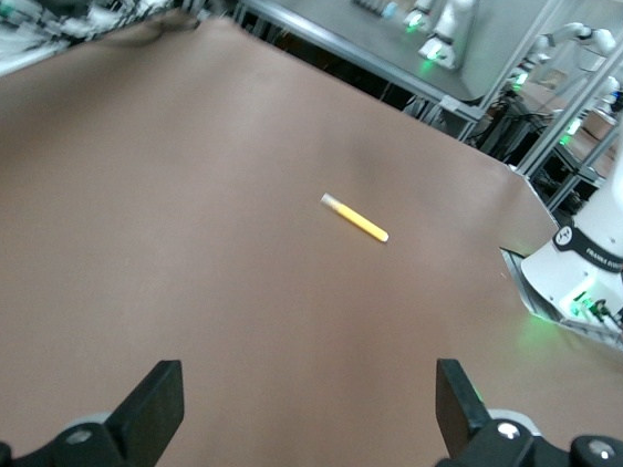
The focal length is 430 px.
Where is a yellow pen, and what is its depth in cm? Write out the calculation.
Position in the image: (348, 213)
Edge pixels: (323, 197), (387, 239)
Size in the image = sqrt((387 - 323)^2 + (239 - 197)^2) = 77 px
Physical size: about 13.5 cm
Distance = focal length * physical size / size in the image = 430 * 13.5 / 77 = 75.4 cm
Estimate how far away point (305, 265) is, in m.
0.608
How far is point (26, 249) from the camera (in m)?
0.437
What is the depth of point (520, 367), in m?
0.636
